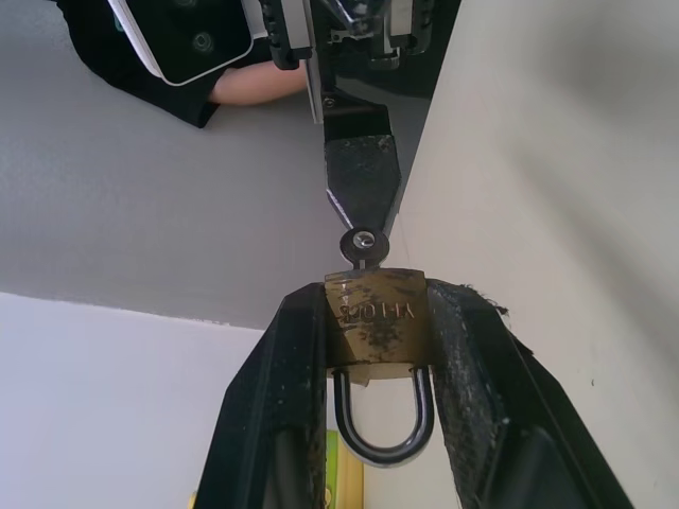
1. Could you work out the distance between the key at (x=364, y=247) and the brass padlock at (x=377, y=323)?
1.0 inches.
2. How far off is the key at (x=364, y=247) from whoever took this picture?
4.3 inches.
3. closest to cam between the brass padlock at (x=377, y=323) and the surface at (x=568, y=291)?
The brass padlock at (x=377, y=323).
